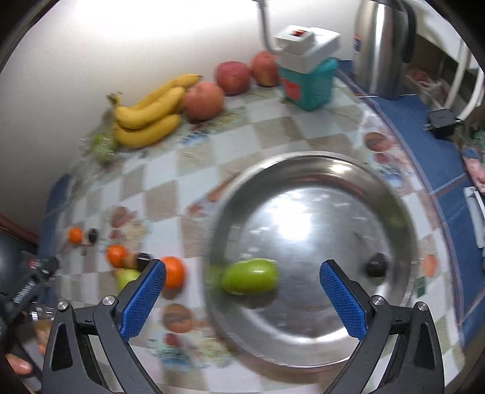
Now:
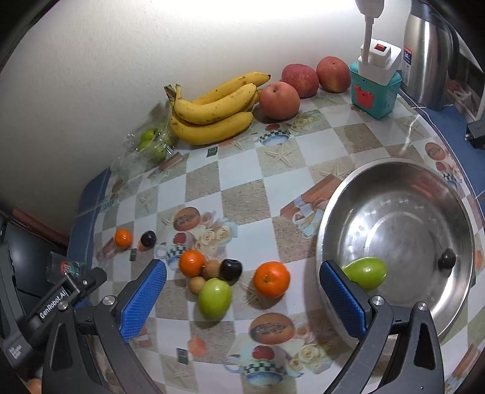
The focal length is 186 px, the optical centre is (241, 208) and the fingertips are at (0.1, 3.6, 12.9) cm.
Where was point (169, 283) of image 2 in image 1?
[105, 274]
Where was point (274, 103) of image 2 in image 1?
[195, 104]
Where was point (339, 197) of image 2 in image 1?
[232, 195]
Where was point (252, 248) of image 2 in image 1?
[162, 244]
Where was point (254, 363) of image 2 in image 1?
[166, 349]
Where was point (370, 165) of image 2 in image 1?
[277, 159]
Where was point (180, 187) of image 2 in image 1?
[116, 188]
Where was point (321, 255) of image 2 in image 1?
[205, 252]
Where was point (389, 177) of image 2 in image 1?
[302, 171]
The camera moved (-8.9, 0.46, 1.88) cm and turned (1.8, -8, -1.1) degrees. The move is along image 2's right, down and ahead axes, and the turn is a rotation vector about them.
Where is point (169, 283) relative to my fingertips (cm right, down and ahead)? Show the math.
Match in image 1: (105, 274)
Lens distortion: too large to triangulate
Estimated depth ≈ 24.6 cm
Right of the camera ≈ -10.7 cm
Down from the camera ≈ 11.2 cm
From the fingertips = (right, down, depth) − fingertips = (-10.7, 11.2, 24.6) − (0.1, 3.6, 12.9) = (-10.8, 7.6, 11.7) cm
Between the fingers? no
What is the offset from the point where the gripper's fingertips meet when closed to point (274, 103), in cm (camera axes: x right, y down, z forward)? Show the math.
Match in image 1: (195, 104)
Lens distortion: too large to triangulate
Estimated depth ≈ 26.6 cm
Right of the camera ≈ 5.4 cm
Down from the camera ≈ -17.2 cm
From the fingertips = (right, down, depth) − fingertips = (5.4, -17.2, 26.6) − (0.1, 3.6, 12.9) = (5.3, -20.8, 13.7) cm
Between the fingers? no
